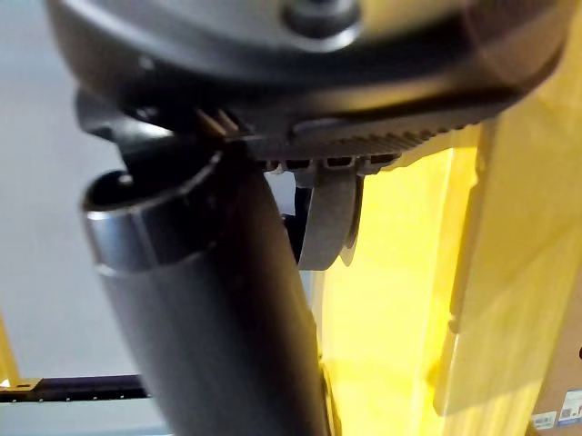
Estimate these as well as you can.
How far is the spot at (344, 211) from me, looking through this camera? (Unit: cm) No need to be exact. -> Roughly 14 centimeters.
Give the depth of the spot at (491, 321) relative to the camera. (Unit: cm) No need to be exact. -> Maybe 10 centimeters.
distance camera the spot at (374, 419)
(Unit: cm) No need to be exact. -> Roughly 15 centimeters from the viewpoint.
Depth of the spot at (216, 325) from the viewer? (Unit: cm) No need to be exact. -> About 5 centimeters from the camera.
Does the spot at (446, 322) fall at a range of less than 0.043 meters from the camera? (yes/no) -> no
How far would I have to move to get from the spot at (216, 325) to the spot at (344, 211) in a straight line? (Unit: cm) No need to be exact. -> About 10 centimeters, straight-line.
